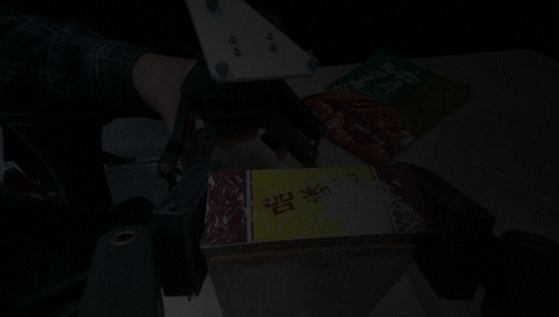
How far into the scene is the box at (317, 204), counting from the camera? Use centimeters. It's roughly 7.6 cm from the lens.
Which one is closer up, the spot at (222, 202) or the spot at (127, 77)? I'd say the spot at (222, 202).
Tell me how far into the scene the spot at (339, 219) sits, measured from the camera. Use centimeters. It's roughly 7.3 cm from the lens.
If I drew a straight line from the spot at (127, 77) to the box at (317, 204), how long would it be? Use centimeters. I get 24.2 cm.
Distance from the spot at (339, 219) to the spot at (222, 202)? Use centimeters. Roughly 3.1 cm in a straight line.
